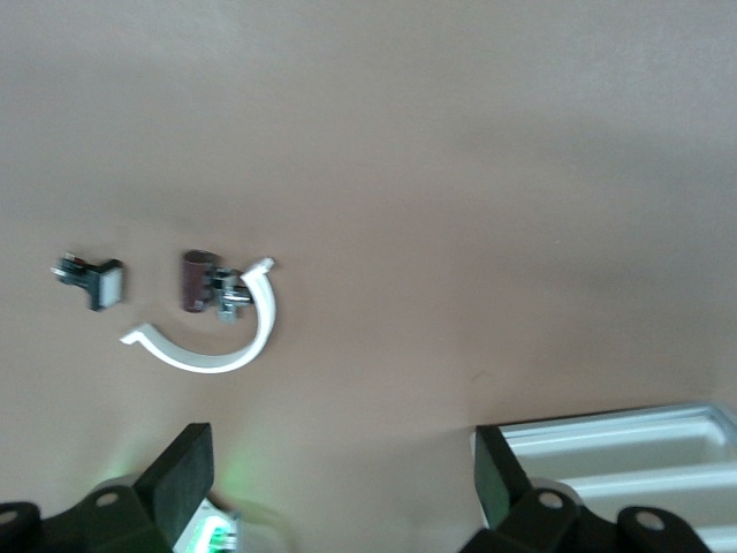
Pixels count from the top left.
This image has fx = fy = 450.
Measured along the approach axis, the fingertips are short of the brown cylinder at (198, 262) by 0.29 m.
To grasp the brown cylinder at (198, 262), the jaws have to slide left.
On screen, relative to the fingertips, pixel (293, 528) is lower.
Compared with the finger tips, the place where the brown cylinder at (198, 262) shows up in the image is higher.
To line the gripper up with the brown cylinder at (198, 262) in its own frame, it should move 0.17 m to the left and 0.06 m up.
